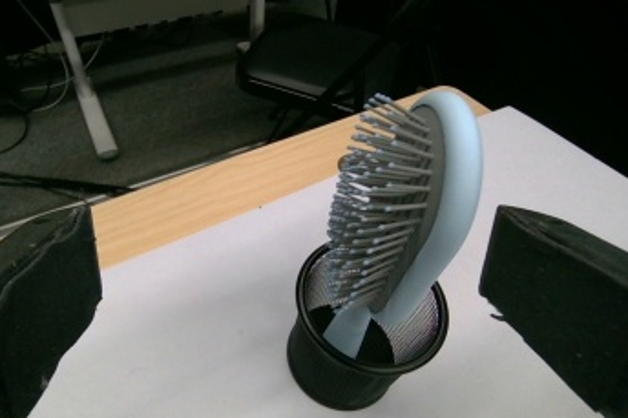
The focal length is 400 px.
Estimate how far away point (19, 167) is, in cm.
134.6
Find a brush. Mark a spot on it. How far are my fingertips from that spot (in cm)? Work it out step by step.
Where the fingertips would meet: pixel (298, 245), depth ~ 11.4 cm
Brush: pixel (406, 199), depth ~ 14.5 cm
Ahead = object depth - fingertip depth = 14.5 - 11.4 = 3.1 cm
Right of the fingertips ~ 4.2 cm
Down from the fingertips ~ -1.5 cm
Distance = sqrt(ahead**2 + right**2 + down**2) = sqrt(3.1**2 + 4.2**2 + (-1.5)**2) = 5.4 cm
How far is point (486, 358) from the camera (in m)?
0.314
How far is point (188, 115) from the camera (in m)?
1.558
